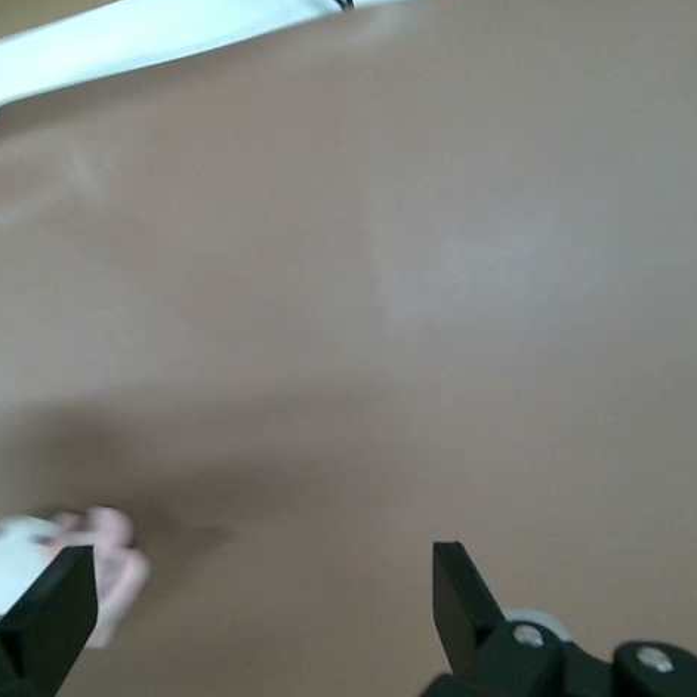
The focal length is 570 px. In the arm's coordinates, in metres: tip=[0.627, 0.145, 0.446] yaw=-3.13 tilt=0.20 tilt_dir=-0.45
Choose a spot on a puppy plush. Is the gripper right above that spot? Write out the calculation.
Puppy plush: at (6, 561)
Where the gripper would land: (364, 389)
Error right in the image ≈ -0.305 m
Error up in the image ≈ -0.138 m
Image right, in the arm's axes = (cos(yaw), sin(yaw)) = (cos(-3.13), sin(-3.13)) = (-1.000, -0.012)
Image up, in the arm's axes = (-sin(yaw), cos(yaw)) = (0.012, -1.000)
Move = error right × image right + error up × image up = -0.305 × (-1.000, -0.012) + (-0.138) × (0.012, -1.000) = (0.303, 0.142) m
New position = tip + move = (0.627, 0.145) + (0.303, 0.142) = (0.930, 0.287) m
Distance to move = √(0.303² + 0.142²) = 0.335 m
Lined up (within 0.02 m)? 0.335 ≥ 0.02, so no
